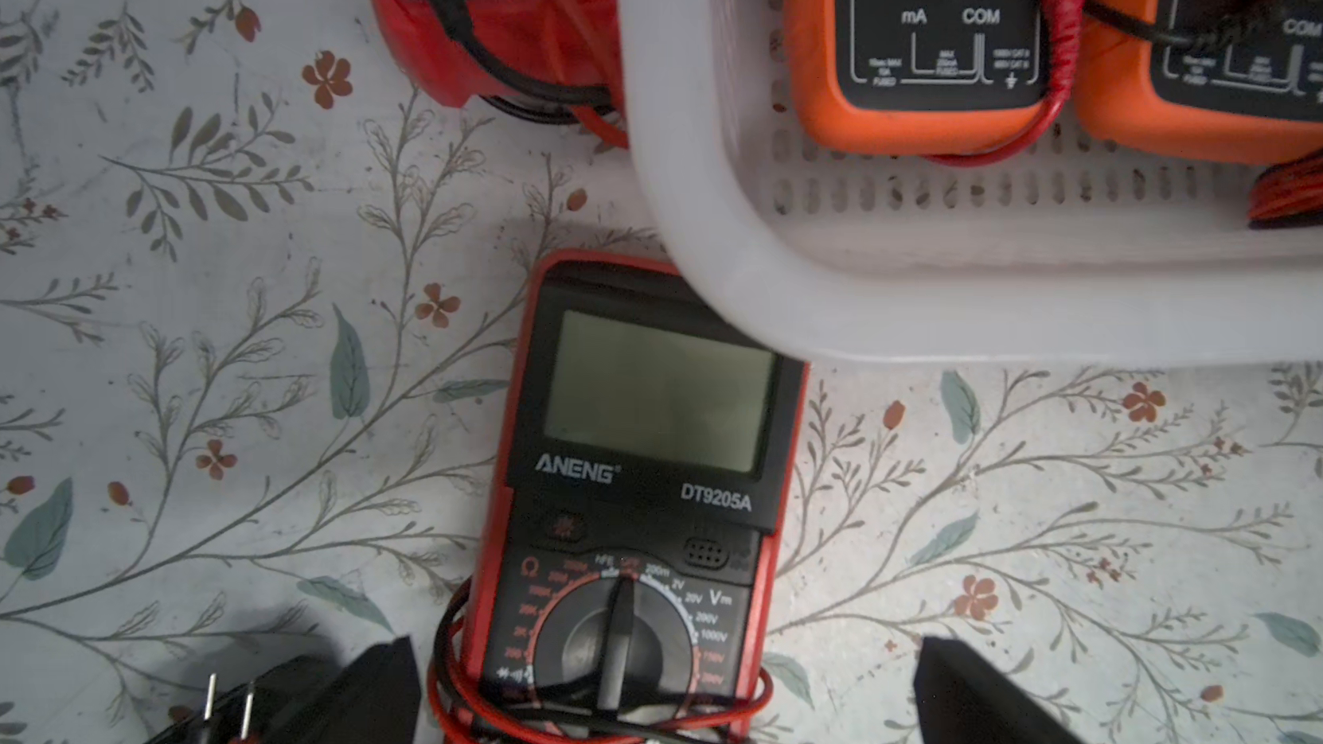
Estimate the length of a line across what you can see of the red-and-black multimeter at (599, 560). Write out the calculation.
Real size ≈ 8.2 cm
Opposite edges: (483, 543), (769, 587)
Apparent size = √((769 − 483)² + (587 − 543)²) = 289 px
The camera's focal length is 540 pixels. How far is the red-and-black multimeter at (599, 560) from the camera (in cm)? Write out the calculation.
Depth = focal length × real size ÷ apparent size = 540 × 8.2 ÷ 289 = 15.3 cm
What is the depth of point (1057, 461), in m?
0.188
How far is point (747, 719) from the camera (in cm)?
15.1
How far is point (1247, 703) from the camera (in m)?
0.190
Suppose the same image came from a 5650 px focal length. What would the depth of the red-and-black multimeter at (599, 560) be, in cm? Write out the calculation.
Depth = focal length × real size ÷ apparent size = 5650 × 8.2 ÷ 289 = 160.3 cm
